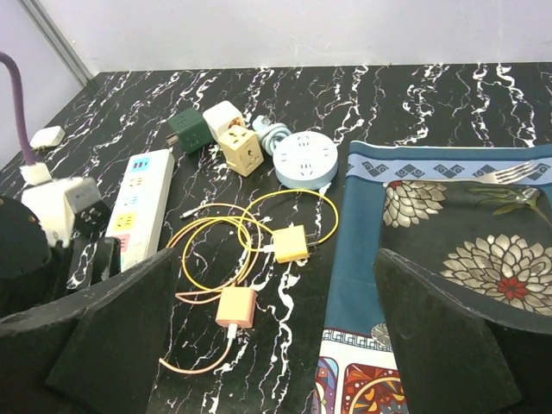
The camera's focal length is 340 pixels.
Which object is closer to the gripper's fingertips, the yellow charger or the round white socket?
The yellow charger.
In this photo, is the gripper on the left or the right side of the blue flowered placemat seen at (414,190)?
Left.
